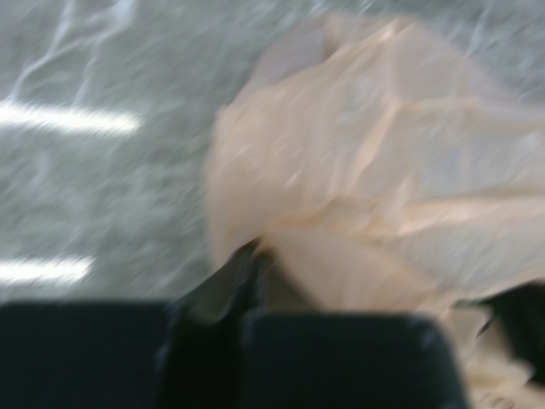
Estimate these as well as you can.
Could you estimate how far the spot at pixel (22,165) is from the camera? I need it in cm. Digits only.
18.8
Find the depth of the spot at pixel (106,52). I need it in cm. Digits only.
19.9
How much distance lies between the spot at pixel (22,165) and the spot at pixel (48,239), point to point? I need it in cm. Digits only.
4.5
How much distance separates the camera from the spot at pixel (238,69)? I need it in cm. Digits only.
22.8
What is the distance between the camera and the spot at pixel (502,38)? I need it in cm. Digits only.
31.4
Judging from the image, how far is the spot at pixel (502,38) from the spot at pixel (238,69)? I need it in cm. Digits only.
26.6
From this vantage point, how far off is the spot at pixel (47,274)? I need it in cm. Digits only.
19.6
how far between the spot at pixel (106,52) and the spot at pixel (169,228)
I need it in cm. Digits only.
11.4
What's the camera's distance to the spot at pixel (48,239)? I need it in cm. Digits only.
19.5
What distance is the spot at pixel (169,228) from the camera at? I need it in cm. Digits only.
21.9
